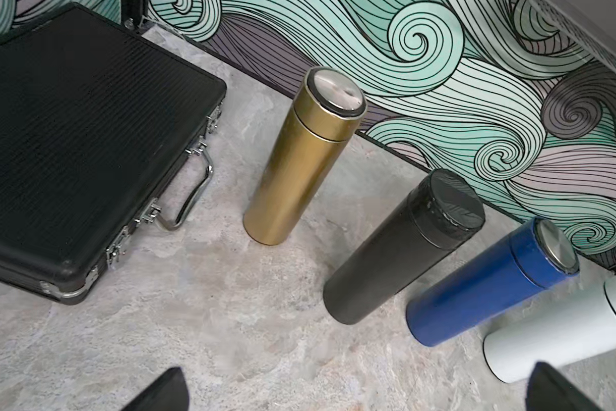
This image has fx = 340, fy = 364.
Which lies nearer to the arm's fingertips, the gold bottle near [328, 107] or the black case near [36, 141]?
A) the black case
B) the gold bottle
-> B
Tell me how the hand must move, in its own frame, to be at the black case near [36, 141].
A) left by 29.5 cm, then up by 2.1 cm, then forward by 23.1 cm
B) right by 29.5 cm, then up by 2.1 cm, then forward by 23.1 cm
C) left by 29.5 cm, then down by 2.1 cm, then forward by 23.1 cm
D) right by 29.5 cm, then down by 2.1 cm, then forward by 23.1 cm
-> C
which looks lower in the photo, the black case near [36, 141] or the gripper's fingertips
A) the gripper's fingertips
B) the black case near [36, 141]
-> A
